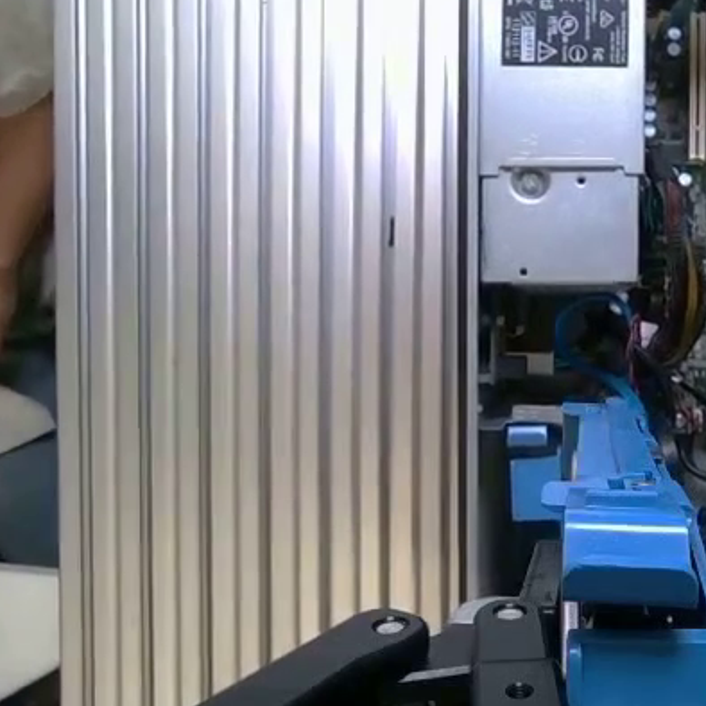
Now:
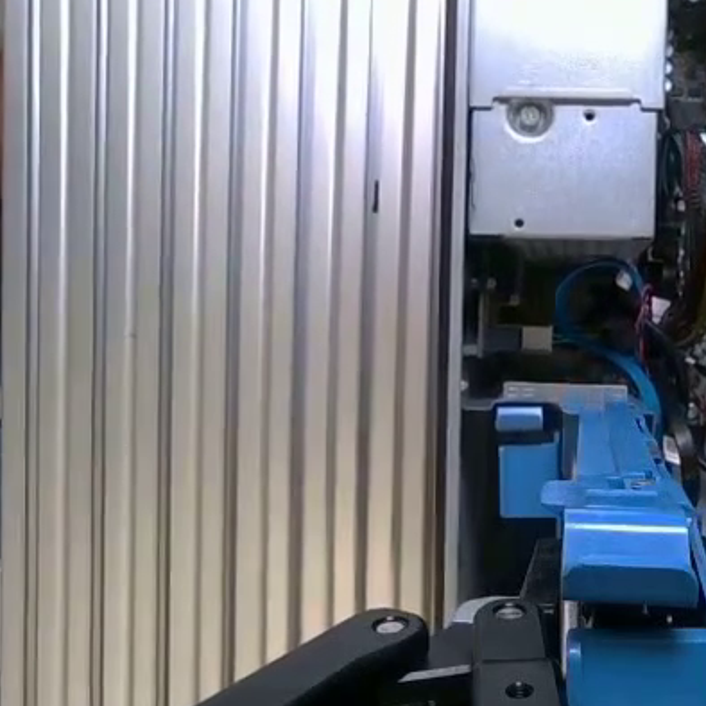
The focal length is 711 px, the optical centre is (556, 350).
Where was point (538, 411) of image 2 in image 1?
[543, 429]
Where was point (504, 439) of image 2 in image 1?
[514, 454]
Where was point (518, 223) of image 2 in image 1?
[523, 271]
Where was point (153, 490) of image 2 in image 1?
[195, 501]
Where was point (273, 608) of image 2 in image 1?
[306, 605]
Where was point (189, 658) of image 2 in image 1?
[231, 652]
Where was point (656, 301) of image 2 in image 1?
[645, 326]
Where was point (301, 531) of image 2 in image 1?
[330, 535]
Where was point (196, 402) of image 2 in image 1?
[233, 421]
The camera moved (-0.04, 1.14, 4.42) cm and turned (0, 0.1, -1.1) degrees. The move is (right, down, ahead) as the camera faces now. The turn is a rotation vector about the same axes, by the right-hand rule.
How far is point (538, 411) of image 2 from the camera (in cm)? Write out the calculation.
In image 1: (543, 429)
Lens distortion: small
Without the rotation = (543, 429) rotated by (0, -0.1, 1.1) degrees = (540, 429)
Disparity in y = 429 - 411 = 18 px
Pixels from centre = 429 - 350 = 79 px
Depth = (focal length * move down - pixels from centre * move ahead) / disparity = (711 * 1.14 - 79 * 4.42) / 18 = (810.54 - 349.18) / 18 = 461.36 / 18 = 25.6 cm
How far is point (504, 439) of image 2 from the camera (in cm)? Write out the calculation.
In image 1: (514, 454)
Lens distortion: small
Without the rotation = (514, 454) rotated by (0, -0.1, 1.1) degrees = (511, 453)
Disparity in y = 453 - 439 = 14 px
Pixels from centre = 453 - 350 = 103 px
Depth = (focal length * move down - pixels from centre * move ahead) / disparity = (711 * 1.14 - 103 * 4.42) / 14 = (810.54 - 455.26) / 14 = 355.28 / 14 = 25.4 cm
